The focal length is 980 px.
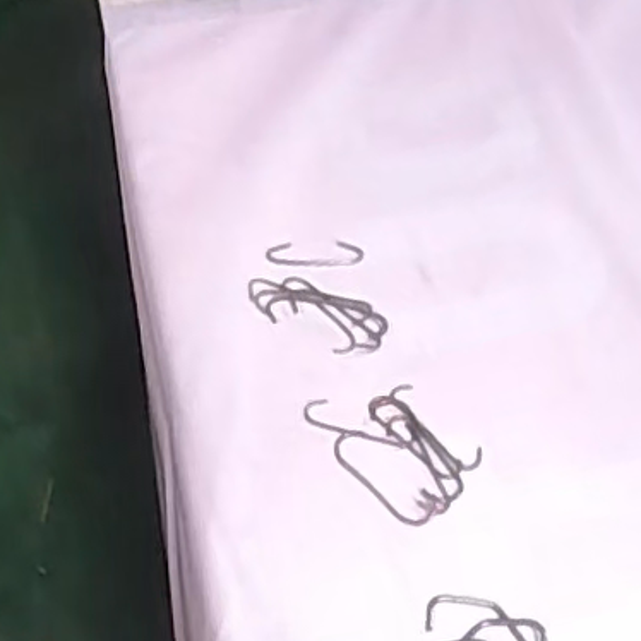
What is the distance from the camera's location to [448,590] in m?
0.332

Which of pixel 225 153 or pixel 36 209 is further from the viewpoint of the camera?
pixel 36 209

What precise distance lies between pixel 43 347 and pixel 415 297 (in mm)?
989

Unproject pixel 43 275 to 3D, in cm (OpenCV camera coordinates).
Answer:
(-38.9, -6.3, 136.6)

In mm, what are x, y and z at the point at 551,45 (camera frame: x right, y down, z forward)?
(112, -133, 487)

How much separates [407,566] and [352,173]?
0.641ft

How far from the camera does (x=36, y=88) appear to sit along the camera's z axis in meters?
1.566

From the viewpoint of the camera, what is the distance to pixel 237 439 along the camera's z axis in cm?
36.5

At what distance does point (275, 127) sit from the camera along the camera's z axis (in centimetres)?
47.4

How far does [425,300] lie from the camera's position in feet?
1.332

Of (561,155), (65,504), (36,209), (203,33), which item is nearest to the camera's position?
(561,155)

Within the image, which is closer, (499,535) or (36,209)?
(499,535)

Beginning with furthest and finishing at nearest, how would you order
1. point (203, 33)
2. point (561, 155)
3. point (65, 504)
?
point (65, 504)
point (203, 33)
point (561, 155)

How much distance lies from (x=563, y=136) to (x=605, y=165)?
25 millimetres

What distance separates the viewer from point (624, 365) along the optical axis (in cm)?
38.9

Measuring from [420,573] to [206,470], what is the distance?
0.086 m

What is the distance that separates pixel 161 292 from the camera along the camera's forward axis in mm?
408

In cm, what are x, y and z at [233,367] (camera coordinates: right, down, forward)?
(-3.4, 1.9, 38.4)

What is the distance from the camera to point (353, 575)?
335 millimetres

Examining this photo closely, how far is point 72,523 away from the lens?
1.132 m

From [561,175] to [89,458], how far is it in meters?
0.849

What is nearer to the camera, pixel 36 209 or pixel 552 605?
pixel 552 605
